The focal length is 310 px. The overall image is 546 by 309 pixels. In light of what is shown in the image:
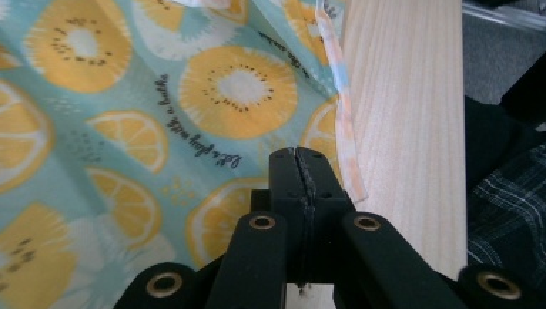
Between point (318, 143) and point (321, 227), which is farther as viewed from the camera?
point (318, 143)

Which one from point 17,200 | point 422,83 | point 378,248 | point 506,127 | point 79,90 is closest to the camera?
point 378,248

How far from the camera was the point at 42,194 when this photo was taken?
0.112 metres

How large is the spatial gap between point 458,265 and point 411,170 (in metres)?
0.042

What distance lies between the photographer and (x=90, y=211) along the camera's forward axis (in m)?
0.114

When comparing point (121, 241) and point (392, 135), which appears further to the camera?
point (392, 135)

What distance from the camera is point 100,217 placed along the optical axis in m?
0.114

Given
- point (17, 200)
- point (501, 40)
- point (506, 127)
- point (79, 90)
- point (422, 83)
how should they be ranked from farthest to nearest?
point (501, 40) → point (506, 127) → point (422, 83) → point (79, 90) → point (17, 200)

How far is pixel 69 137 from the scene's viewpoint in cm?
12.2

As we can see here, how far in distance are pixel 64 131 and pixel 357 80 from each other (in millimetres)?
133

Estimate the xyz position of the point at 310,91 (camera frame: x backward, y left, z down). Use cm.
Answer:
(-14.9, -1.8, -3.0)

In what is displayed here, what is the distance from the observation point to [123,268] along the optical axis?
105mm

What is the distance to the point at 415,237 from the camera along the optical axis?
12.8cm

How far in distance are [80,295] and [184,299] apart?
7.5cm

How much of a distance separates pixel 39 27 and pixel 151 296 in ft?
0.462

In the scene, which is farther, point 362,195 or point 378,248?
point 362,195

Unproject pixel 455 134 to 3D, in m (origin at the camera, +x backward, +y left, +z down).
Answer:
(-0.150, -0.088, -0.010)

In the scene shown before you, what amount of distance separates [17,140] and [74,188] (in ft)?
0.095

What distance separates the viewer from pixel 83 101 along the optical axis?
129 millimetres

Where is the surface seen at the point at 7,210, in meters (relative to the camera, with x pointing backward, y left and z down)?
(-0.108, 0.095, 0.020)

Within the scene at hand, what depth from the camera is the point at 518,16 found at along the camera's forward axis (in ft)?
3.690

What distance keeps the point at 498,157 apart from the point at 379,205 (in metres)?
0.142

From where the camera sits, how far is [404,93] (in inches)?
6.15
